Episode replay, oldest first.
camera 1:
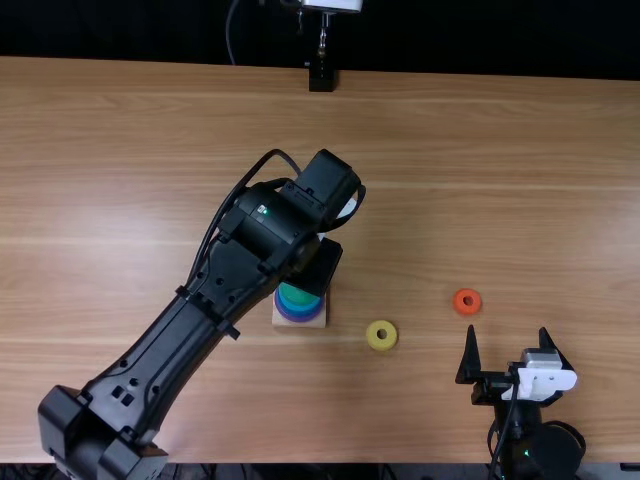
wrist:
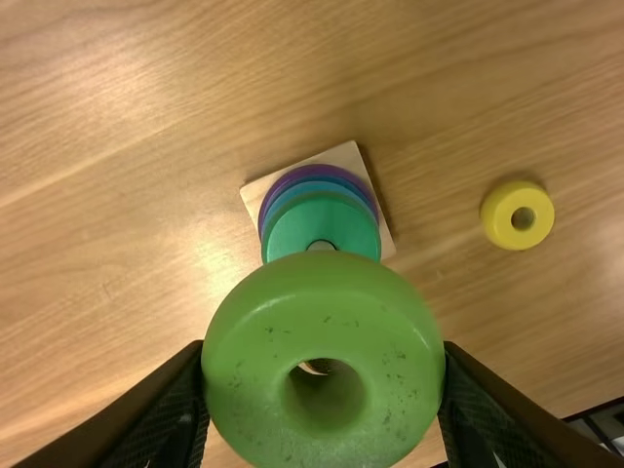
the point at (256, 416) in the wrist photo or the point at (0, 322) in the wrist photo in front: The point at (256, 416) in the wrist photo.
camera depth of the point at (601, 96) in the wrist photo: 0.265 m.
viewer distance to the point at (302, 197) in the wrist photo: 0.189 m.
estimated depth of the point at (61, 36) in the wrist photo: 0.247 m.
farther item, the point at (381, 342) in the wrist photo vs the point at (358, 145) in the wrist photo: The point at (358, 145) in the wrist photo.
